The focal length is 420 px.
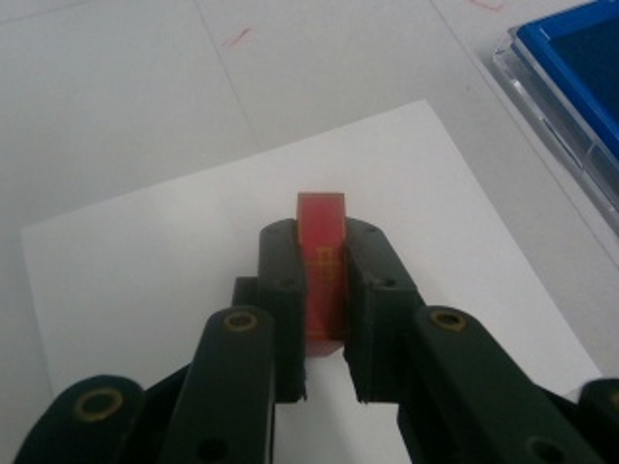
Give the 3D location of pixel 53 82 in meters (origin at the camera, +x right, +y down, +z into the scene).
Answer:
(-0.096, -0.056, 0.150)

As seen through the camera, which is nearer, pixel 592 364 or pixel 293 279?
pixel 293 279

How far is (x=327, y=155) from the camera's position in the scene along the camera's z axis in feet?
0.486

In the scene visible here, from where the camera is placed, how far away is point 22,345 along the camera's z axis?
0.117m

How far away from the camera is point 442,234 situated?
0.460 feet

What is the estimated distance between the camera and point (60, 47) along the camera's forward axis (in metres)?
0.156

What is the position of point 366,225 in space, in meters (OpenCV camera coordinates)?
(0.014, -0.002, 0.106)

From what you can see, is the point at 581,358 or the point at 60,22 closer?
the point at 581,358

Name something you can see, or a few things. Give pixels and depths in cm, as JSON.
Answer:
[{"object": "small red block", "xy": [322, 209], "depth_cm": 10.2}]

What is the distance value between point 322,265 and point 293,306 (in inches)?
0.73

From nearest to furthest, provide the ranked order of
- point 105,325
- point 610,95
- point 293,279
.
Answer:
point 293,279, point 105,325, point 610,95

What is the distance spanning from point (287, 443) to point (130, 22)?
0.164m

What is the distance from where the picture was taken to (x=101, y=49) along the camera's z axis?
157 millimetres

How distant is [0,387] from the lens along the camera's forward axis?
11.3 centimetres

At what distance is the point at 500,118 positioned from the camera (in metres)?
0.159

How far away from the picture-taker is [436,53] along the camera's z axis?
0.169m

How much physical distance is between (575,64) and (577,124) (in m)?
0.022

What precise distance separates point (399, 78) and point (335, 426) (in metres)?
0.125
